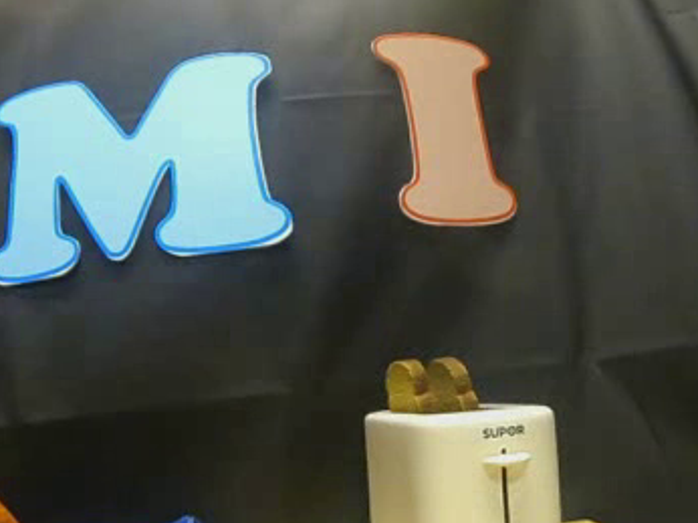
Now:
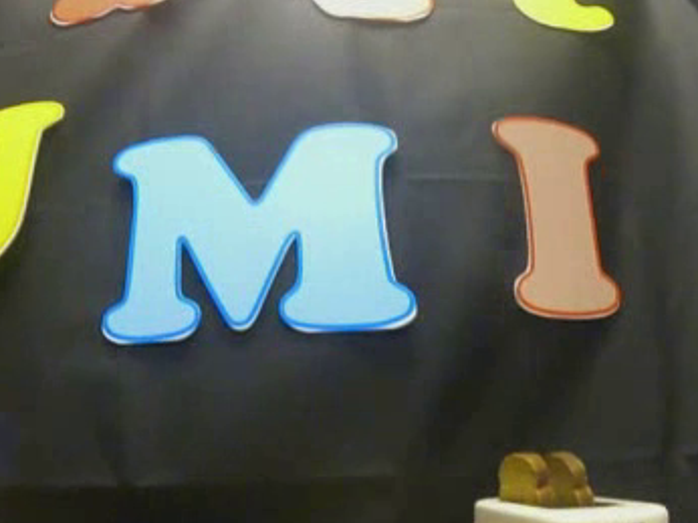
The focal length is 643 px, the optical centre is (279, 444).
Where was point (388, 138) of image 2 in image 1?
[262, 63]
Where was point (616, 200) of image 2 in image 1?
[510, 110]
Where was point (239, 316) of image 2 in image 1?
[116, 246]
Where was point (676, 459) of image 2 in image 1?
[588, 365]
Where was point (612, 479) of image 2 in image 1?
[511, 386]
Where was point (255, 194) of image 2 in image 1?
[129, 129]
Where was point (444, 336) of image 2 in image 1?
[329, 252]
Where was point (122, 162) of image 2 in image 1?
[3, 113]
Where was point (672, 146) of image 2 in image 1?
[570, 54]
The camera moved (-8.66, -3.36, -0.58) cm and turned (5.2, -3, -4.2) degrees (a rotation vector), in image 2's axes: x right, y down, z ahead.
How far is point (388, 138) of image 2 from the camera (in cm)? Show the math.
In image 1: (262, 63)
Lens distortion: too large to triangulate
Estimated depth ≈ 75.8 cm
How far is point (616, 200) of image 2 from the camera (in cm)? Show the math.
In image 1: (510, 110)
Lens distortion: too large to triangulate
Estimated depth ≈ 73.9 cm
